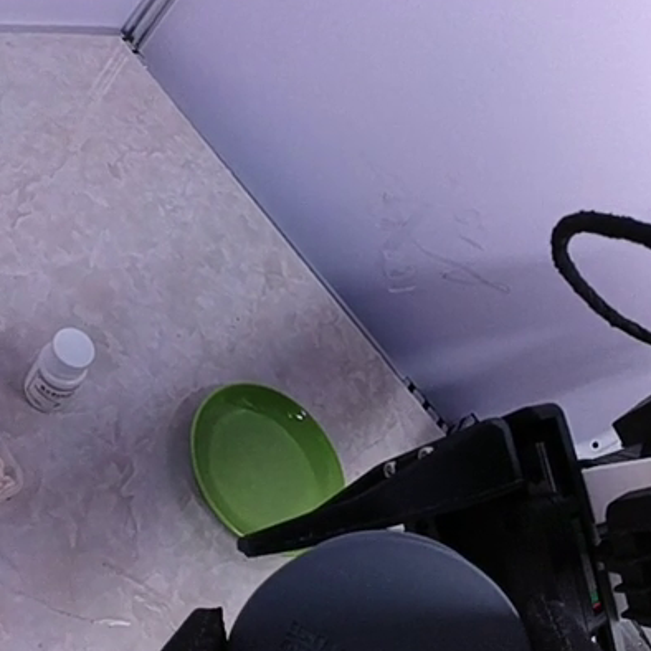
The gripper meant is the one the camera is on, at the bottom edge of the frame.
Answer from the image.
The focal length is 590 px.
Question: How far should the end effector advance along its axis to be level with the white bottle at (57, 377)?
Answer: Approx. 22.4 cm

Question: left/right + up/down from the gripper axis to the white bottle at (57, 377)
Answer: 19.4 cm to the left / 7.4 cm down

